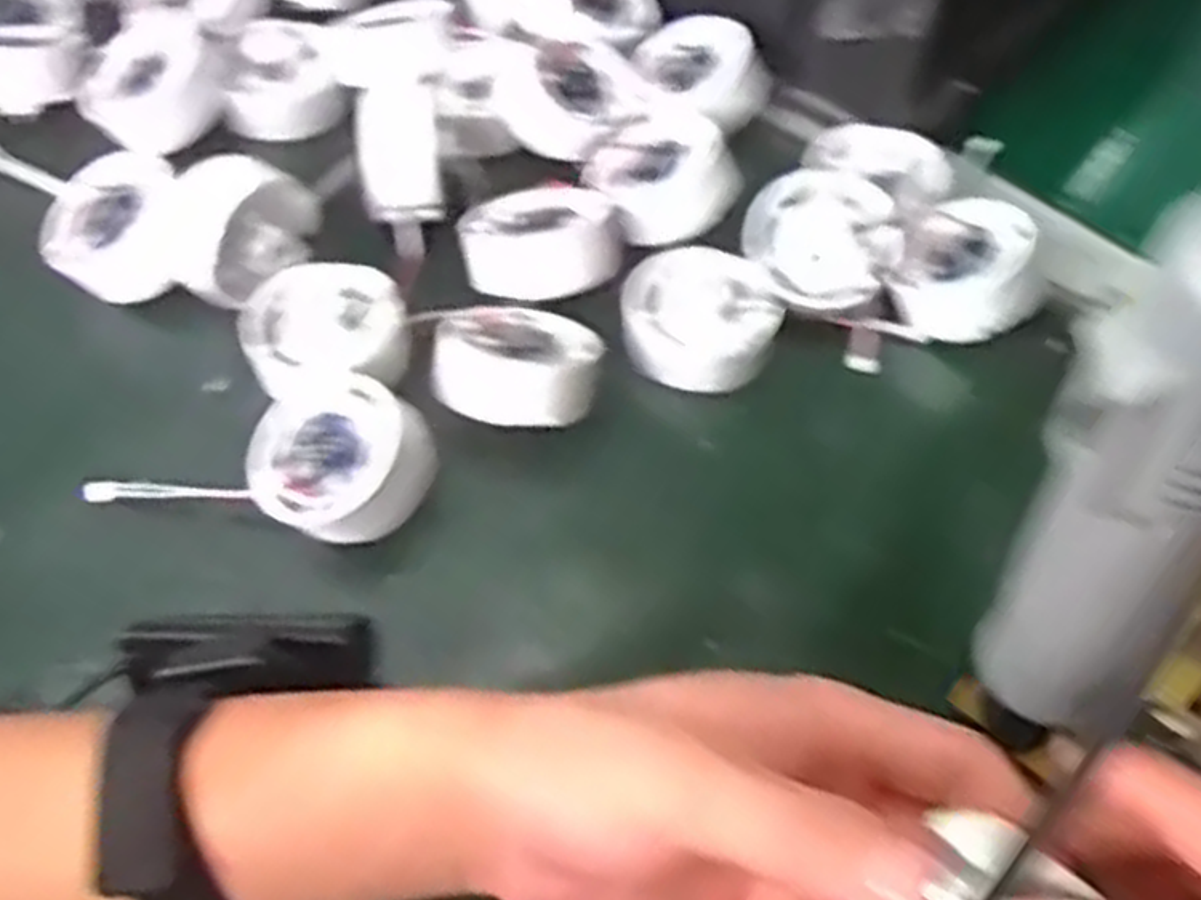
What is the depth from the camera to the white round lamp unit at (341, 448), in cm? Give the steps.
Opposite edges: (244, 461), (436, 461)
True span across the line of sight ~ 6.6 cm
Apparent span = 436 - 244 = 192 px
Focal length ~ 1240 px
Distance = focal length * true span / apparent span = 1240 * 6.6 / 192 = 42.6 cm
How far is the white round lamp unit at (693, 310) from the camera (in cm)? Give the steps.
Opposite edges: (619, 311), (786, 311)
True span across the line of sight ~ 6.5 cm
Apparent span = 786 - 619 = 167 px
Distance = focal length * true span / apparent span = 1240 * 6.5 / 167 = 48.3 cm
